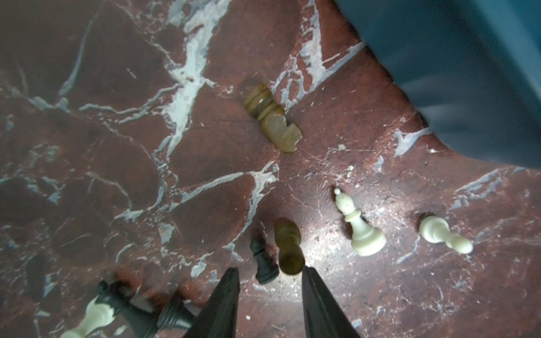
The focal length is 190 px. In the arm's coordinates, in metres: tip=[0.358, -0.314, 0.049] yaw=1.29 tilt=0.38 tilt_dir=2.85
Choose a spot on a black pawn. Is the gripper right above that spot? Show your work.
Black pawn: at (267, 268)
Going straight down, the gripper lands at: (270, 244)
Offset right in the image ≈ -0.001 m
Offset up in the image ≈ -0.010 m
Image right, in the arm's axes = (cos(yaw), sin(yaw)) = (cos(1.29), sin(1.29)) = (0.277, 0.961)
Image up, in the arm's axes = (-sin(yaw), cos(yaw)) = (-0.961, 0.277)
Move = offset right × image right + offset up × image up = -0.001 × (0.277, 0.961) + (-0.010) × (-0.961, 0.277) = (0.009, -0.004) m
Goal = tip + move = (0.358, -0.314) + (0.009, -0.004) = (0.367, -0.318) m
Distance to move = √(0.009² + (-0.004)²) = 0.010 m
Lined up (within 0.02 m)? 0.010 < 0.02, so yes
